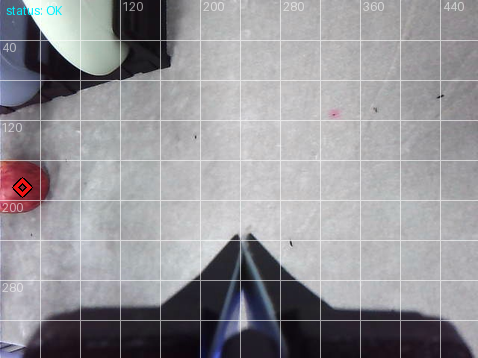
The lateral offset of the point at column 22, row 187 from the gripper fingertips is two hundred eighty-nine millimetres to the left.
